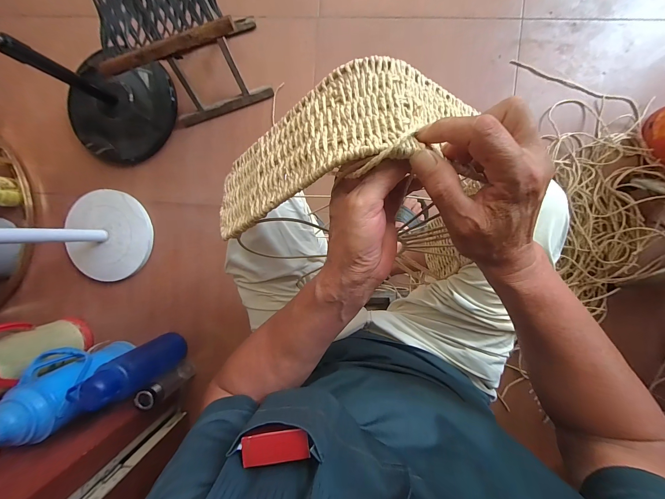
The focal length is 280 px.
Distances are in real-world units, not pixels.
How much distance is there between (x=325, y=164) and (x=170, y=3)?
2.330ft

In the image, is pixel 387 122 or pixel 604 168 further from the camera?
pixel 604 168

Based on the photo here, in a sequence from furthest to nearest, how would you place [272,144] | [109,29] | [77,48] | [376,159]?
[77,48], [109,29], [272,144], [376,159]

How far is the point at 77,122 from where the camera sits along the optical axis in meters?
0.909

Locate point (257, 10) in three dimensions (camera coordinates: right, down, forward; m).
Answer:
(-0.232, -0.743, 0.868)

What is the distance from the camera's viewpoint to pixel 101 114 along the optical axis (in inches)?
35.35

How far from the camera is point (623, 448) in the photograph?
10.03 inches

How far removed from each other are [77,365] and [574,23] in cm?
165.5

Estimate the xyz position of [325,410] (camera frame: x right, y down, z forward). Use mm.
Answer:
(-7, 158, 275)

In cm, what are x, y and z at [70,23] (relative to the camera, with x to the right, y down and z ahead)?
(-89.8, -77.5, 95.9)

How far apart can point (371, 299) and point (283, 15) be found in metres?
0.921

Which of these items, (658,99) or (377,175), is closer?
(377,175)

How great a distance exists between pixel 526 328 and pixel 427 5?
96.8 centimetres

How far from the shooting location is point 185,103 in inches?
35.62

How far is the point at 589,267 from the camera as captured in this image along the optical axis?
0.767 m

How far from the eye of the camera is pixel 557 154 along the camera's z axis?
79.1 centimetres

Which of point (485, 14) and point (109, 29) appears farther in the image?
point (485, 14)

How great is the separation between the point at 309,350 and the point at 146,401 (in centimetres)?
73.4

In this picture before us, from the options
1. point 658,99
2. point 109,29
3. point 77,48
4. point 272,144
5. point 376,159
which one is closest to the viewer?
point 376,159

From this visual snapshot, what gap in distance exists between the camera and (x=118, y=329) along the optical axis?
3.152 ft

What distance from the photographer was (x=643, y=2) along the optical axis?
0.760 m

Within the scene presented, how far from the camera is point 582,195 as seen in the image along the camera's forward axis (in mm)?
770

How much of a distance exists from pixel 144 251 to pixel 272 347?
2.673ft
